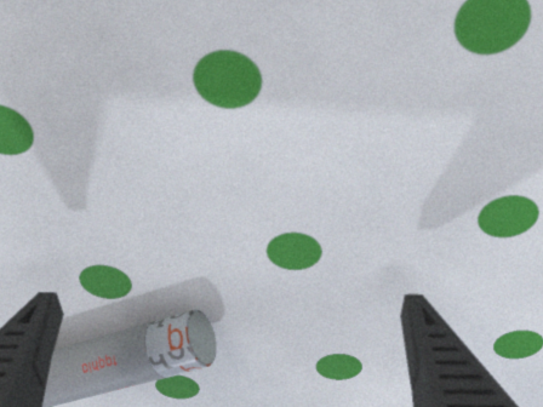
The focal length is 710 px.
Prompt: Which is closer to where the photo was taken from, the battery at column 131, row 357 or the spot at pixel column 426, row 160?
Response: spot at pixel column 426, row 160

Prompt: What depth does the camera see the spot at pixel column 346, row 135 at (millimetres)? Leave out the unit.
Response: 137

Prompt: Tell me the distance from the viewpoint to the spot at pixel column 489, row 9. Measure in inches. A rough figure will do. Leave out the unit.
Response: 5

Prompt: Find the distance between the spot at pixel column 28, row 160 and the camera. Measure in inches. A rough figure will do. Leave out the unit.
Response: 6

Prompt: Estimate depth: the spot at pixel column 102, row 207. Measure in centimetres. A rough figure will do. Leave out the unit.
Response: 15

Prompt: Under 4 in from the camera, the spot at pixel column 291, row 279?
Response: No

